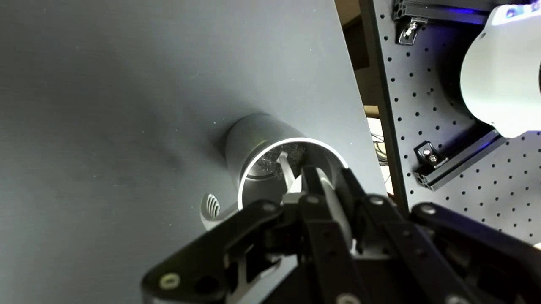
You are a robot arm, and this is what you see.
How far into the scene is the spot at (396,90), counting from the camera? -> 45.9 cm
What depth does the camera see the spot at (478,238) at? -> 10.3 cm
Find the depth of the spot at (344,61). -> 44.2 cm
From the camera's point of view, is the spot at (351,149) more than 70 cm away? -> No
